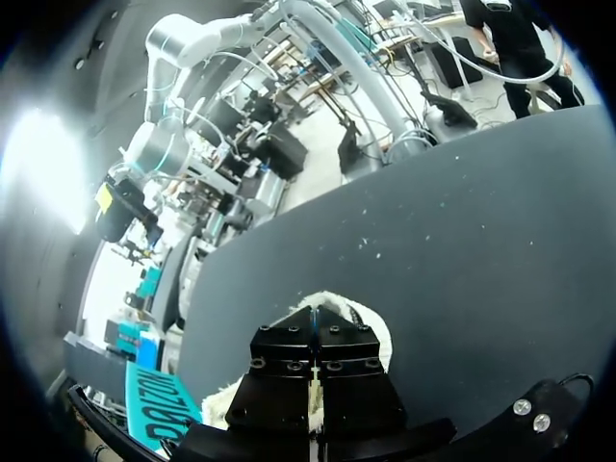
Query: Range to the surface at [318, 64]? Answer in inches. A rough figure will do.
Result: 94 inches, roughly.
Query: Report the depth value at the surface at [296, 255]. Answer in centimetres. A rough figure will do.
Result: The surface at [296, 255] sits about 27 centimetres away.
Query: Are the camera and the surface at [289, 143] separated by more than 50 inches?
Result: Yes
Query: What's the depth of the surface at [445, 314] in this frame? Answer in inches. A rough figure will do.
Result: Estimated at 5 inches.
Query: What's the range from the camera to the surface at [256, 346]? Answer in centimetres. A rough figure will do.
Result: The surface at [256, 346] sits about 7 centimetres away.
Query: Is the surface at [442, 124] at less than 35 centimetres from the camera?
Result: No
